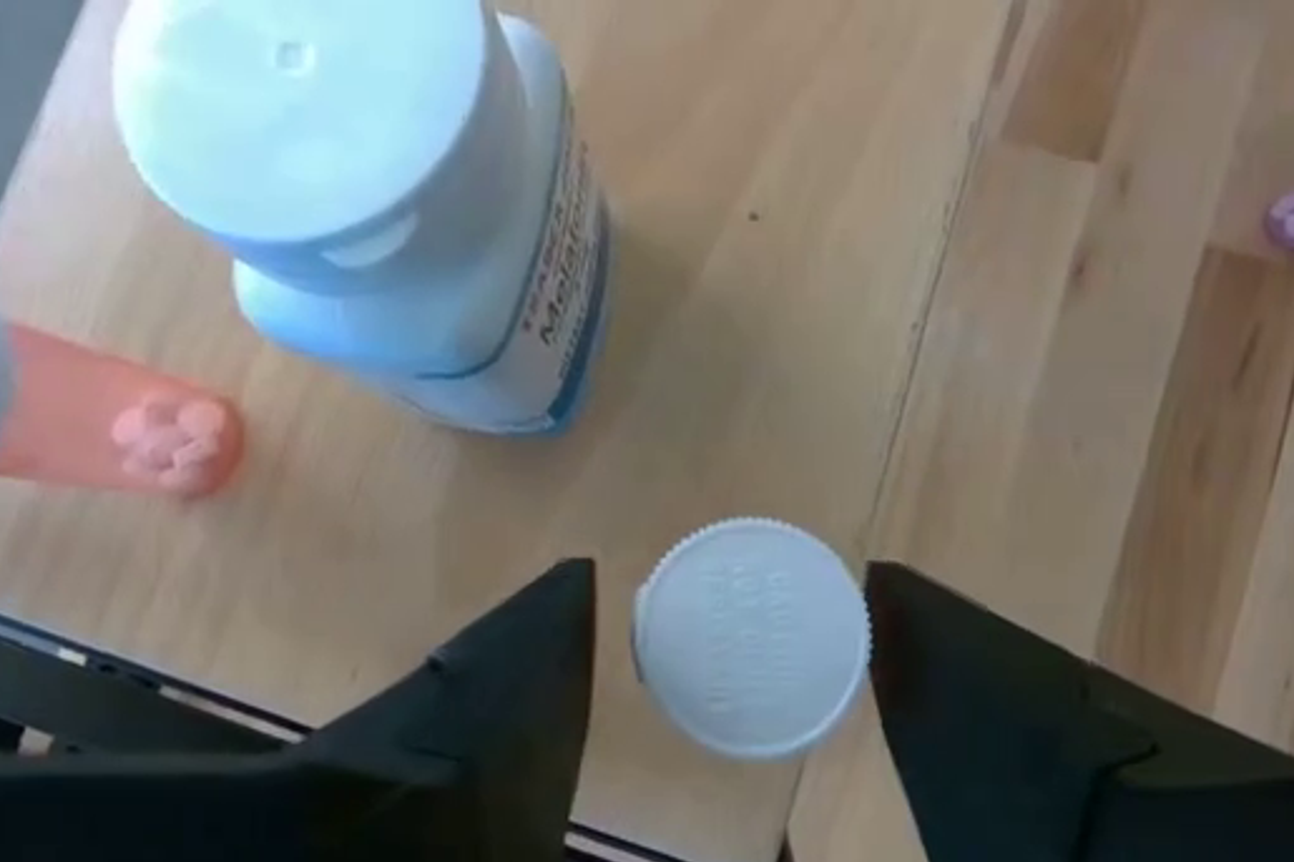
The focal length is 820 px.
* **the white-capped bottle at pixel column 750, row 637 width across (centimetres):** 2.6
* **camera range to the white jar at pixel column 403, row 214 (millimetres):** 81
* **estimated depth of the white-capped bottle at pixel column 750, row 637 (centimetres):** 8.9
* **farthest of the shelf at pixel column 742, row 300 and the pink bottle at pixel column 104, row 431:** shelf
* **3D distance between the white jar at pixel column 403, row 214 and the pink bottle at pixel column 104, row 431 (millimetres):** 84
